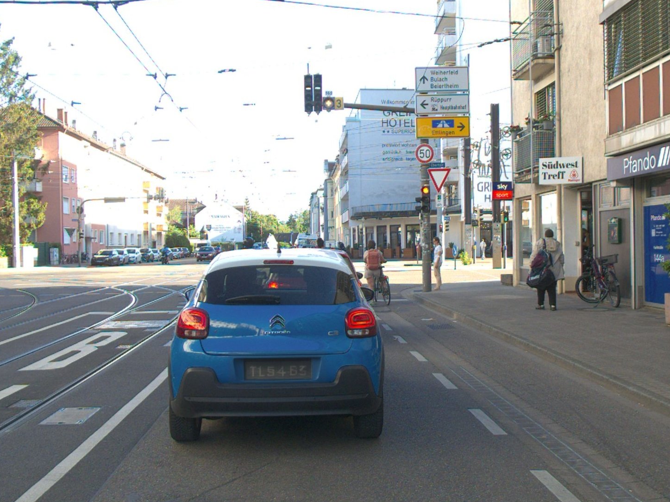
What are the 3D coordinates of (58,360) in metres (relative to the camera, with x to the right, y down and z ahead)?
(-3.69, 1.40, 10.15)

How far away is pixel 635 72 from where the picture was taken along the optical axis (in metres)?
13.3

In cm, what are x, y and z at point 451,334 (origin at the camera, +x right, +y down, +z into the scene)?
(201, 137, 1280)

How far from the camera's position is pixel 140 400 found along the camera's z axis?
753 cm

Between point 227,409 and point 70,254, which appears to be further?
point 70,254

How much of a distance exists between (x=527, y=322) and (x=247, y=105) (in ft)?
42.5

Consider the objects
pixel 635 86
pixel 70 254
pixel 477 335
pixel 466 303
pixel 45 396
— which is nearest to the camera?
pixel 45 396

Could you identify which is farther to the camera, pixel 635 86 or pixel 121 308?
pixel 121 308

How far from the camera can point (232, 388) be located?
216 inches

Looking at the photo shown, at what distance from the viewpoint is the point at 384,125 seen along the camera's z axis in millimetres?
73961

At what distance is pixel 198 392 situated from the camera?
17.9ft

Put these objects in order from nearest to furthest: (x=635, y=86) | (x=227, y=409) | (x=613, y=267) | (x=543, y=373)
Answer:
(x=227, y=409)
(x=543, y=373)
(x=635, y=86)
(x=613, y=267)

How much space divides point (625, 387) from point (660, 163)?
6.40 metres

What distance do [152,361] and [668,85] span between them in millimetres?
9169

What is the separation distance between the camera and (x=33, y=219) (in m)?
68.0

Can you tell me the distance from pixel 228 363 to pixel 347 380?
88 cm

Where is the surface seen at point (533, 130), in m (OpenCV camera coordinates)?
(5.12, -2.98, 19.14)

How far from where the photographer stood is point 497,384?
27.6 feet

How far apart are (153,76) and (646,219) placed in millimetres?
11608

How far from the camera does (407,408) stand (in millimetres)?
7205

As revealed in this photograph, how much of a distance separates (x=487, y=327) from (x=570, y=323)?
1.42m

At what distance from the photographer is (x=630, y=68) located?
44.1 feet

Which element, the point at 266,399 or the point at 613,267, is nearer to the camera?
the point at 266,399
